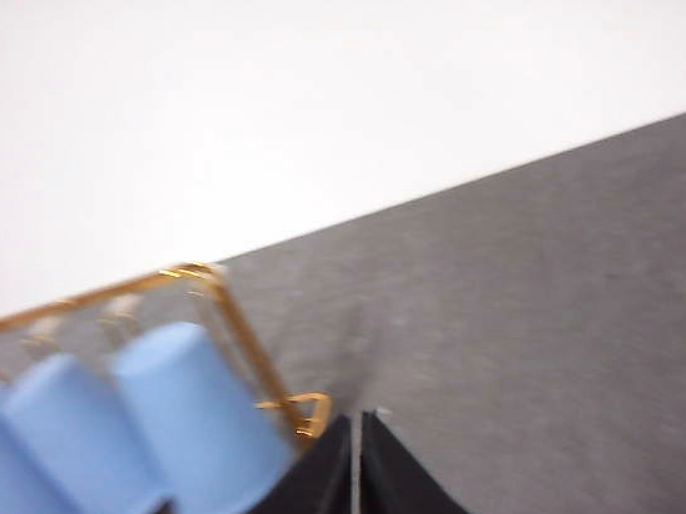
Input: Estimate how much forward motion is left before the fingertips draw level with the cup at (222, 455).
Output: The cup at (222, 455): 17.8 centimeters.
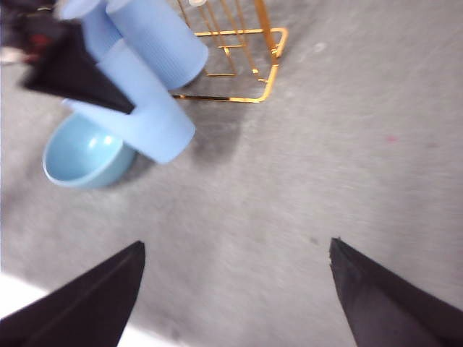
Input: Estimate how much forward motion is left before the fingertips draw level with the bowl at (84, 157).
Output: The bowl at (84, 157): 32.3 centimeters.
